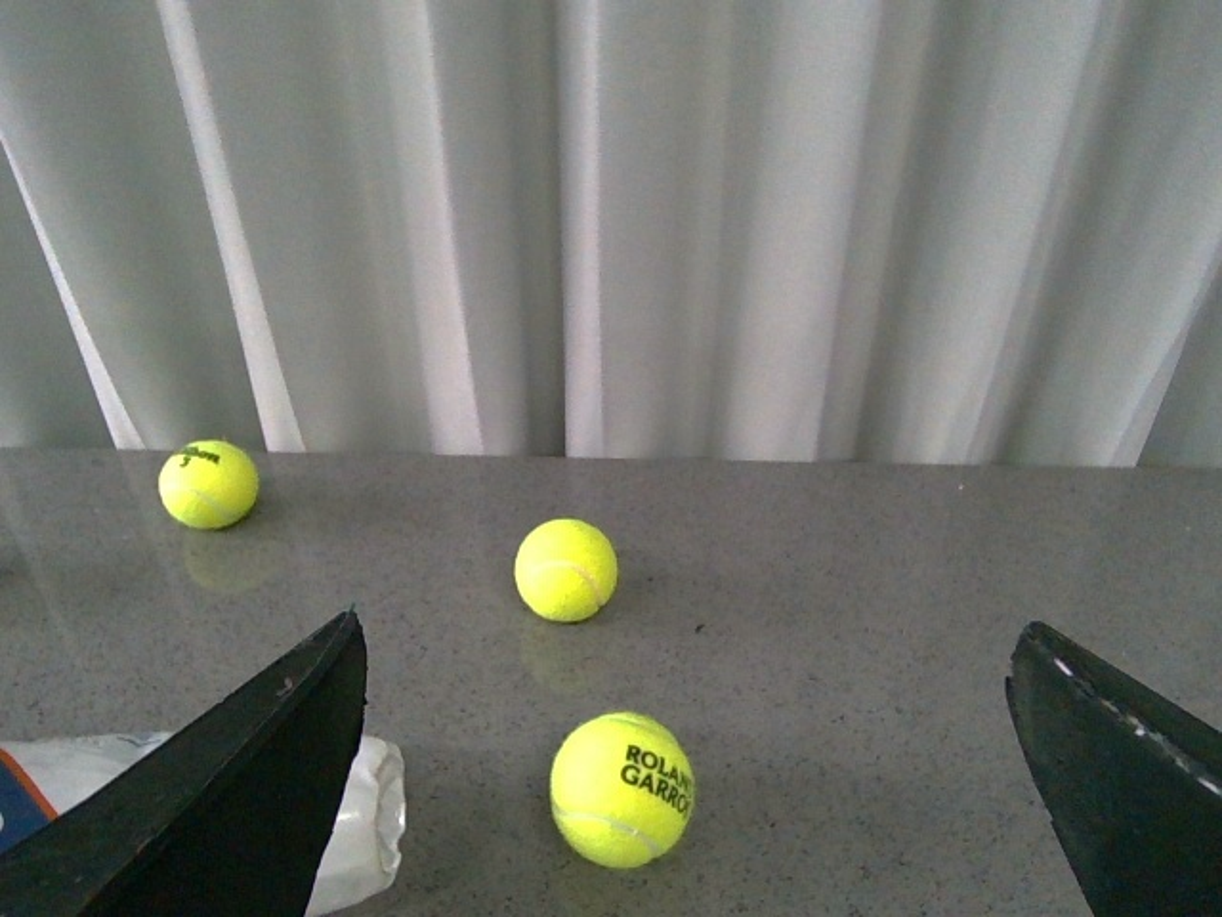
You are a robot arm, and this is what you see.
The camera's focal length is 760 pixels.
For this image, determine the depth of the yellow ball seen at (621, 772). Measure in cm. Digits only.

33.3

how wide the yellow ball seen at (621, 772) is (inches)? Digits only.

2.6

